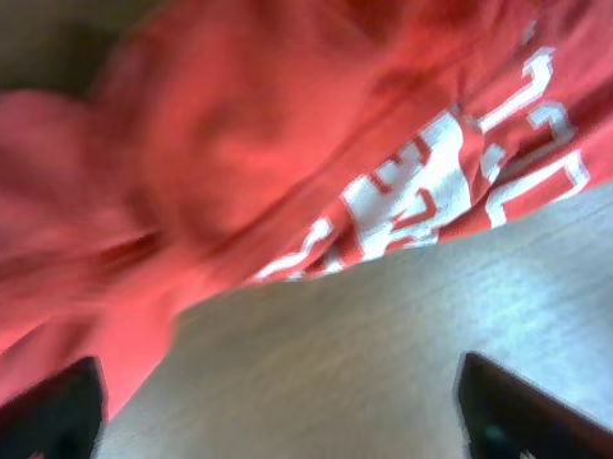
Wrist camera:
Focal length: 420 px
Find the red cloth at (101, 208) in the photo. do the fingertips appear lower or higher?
In the photo, the fingertips appear lower than the red cloth at (101, 208).
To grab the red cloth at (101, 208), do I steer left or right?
It's left for the red cloth at (101, 208).
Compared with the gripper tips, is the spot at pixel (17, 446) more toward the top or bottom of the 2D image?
The spot at pixel (17, 446) is nearer the bottom of the 2D image than the gripper tips.
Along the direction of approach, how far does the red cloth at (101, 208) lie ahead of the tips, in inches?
Around 3 in to go.
